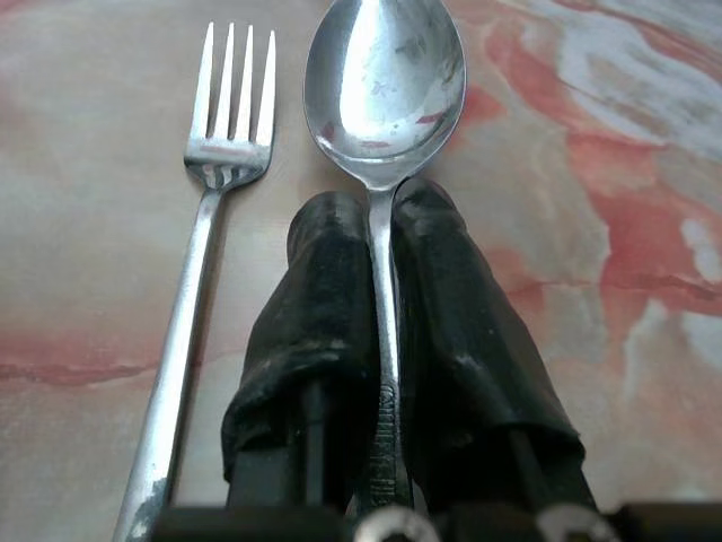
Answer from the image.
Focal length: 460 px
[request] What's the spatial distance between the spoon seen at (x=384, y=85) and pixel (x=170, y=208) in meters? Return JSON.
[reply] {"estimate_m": 0.063}
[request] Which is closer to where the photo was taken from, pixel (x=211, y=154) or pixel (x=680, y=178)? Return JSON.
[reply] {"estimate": "pixel (x=211, y=154)"}
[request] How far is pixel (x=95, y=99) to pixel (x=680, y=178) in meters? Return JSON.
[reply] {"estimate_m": 0.190}
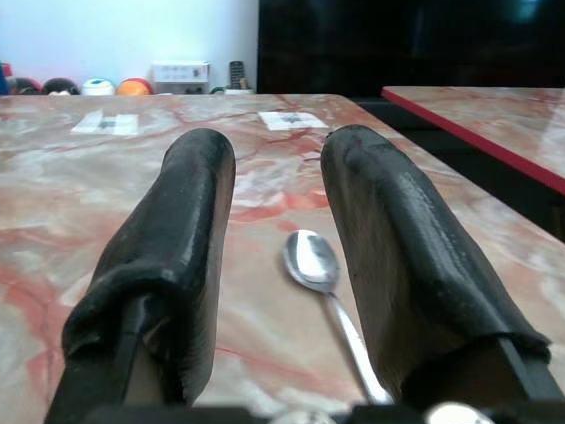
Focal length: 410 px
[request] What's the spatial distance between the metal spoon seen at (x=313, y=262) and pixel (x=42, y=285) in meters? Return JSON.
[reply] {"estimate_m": 0.186}
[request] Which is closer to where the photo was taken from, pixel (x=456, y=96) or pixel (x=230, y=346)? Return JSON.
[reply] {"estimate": "pixel (x=230, y=346)"}
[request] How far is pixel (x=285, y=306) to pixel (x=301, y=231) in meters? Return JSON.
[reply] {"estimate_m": 0.067}
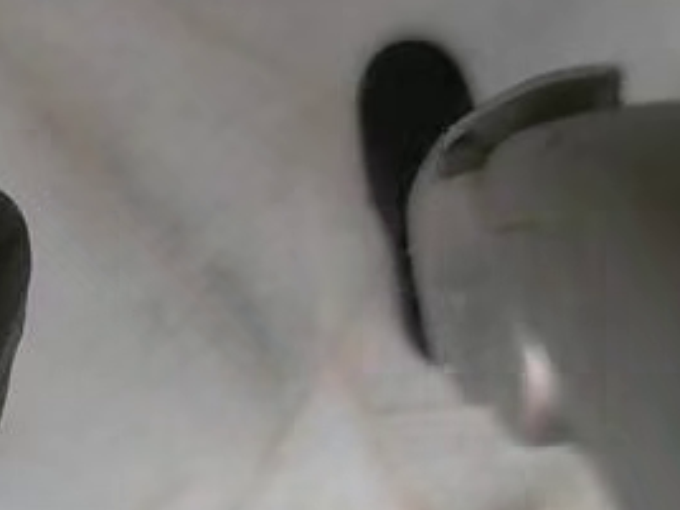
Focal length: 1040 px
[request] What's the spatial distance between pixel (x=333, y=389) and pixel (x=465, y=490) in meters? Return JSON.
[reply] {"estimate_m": 0.095}
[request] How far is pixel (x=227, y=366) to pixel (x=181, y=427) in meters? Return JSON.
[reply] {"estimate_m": 0.044}
